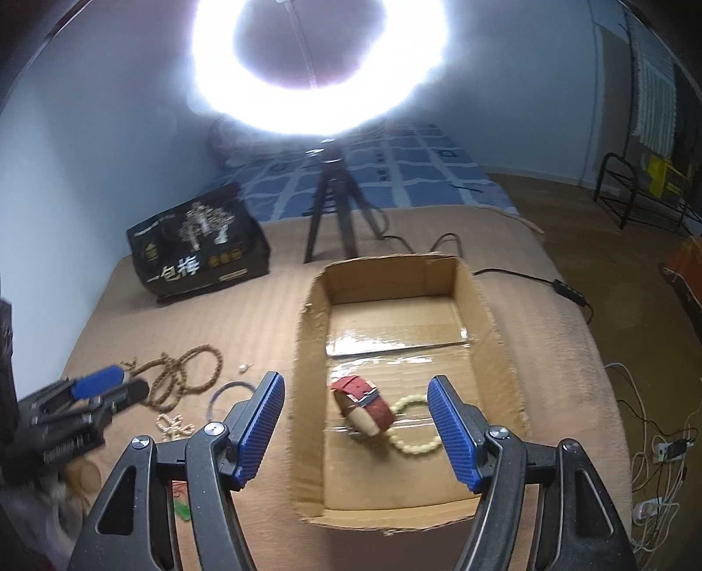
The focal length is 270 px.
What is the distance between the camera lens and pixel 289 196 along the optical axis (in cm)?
64.8

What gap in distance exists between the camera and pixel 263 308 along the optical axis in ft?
1.221

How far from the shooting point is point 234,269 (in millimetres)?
396

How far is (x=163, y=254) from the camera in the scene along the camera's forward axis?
362 millimetres

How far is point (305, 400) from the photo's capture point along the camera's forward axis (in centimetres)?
22.2

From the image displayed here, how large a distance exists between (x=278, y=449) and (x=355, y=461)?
79mm

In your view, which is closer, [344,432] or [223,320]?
[344,432]

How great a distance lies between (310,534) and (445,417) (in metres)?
0.196

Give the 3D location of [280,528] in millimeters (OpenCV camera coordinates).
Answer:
(-67, 205, 179)

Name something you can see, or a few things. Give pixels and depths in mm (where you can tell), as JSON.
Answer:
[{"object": "cream bead bracelet", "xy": [415, 444]}, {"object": "black tripod", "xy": [342, 208], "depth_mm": 321}, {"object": "red-strapped watch", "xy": [362, 406], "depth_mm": 198}, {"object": "open cardboard box", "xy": [307, 352], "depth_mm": 254}]

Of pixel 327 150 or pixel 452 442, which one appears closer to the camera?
pixel 452 442

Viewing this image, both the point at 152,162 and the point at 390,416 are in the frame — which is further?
the point at 152,162

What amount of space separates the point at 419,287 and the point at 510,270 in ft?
0.533

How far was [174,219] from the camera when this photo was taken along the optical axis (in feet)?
1.116

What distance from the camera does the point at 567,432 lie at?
193 millimetres

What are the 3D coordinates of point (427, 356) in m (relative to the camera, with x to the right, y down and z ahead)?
(0.080, 0.055, 0.281)

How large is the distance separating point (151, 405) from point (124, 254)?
560 mm

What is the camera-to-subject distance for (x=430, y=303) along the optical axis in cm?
32.8
